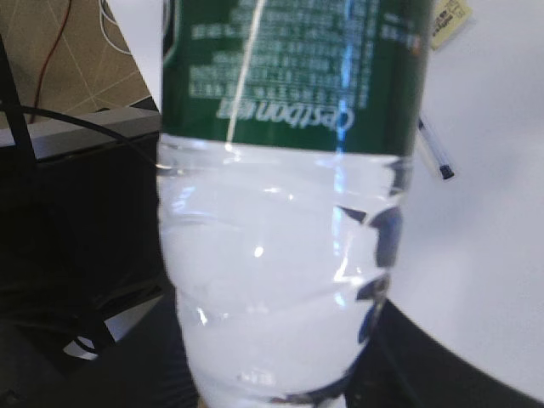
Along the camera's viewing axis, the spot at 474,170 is 29.9 cm out.
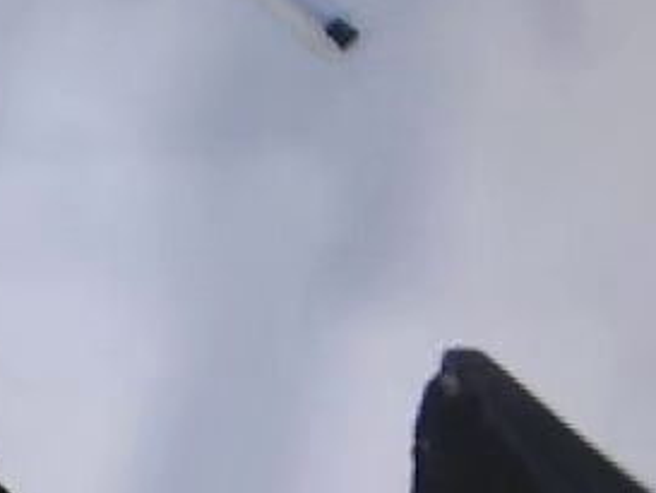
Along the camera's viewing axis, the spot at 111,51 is 35.8 cm out.
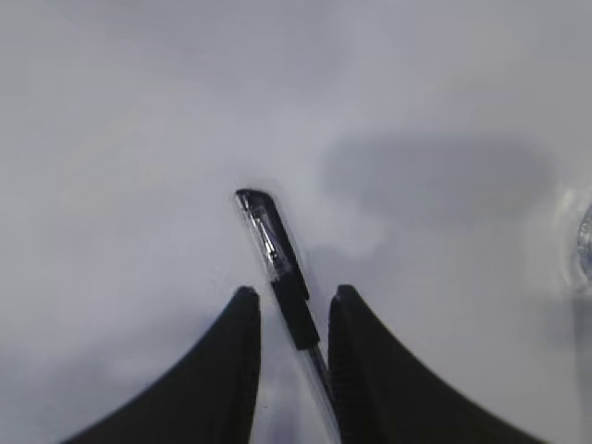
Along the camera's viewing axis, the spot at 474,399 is 20.7 cm out.
